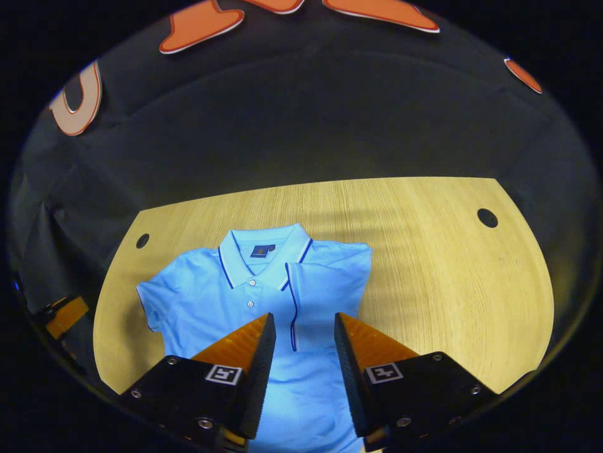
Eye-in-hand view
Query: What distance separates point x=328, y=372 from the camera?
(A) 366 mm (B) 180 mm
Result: B
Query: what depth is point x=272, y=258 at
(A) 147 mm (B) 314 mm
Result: B
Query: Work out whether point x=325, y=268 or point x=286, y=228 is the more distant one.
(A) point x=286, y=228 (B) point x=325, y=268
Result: A
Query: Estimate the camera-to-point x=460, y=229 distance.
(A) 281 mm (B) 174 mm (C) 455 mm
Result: A
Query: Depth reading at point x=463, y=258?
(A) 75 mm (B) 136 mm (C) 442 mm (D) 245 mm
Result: D
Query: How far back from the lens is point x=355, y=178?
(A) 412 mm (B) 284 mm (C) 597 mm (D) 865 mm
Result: A
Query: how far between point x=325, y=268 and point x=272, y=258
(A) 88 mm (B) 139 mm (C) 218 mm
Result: A
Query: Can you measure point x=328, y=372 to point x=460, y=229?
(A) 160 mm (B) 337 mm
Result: B
